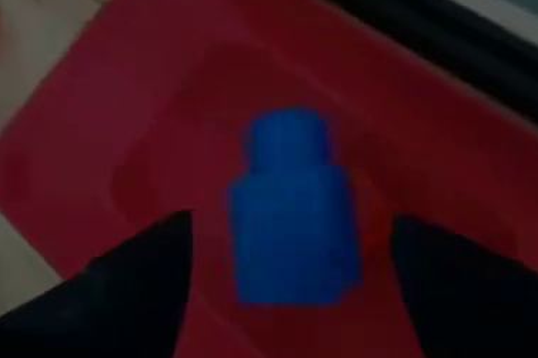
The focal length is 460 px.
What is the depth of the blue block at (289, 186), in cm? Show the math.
True size ≈ 5.7 cm
Edges: (283, 110), (299, 303)
Apparent size = √((299 - 283)² + (303 - 110)²) = 194 px
Distance = focal length · true size / apparent size = 460 · 5.7 / 194 = 13.5 cm
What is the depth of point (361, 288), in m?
0.192
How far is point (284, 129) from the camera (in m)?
0.141
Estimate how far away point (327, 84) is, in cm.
21.1
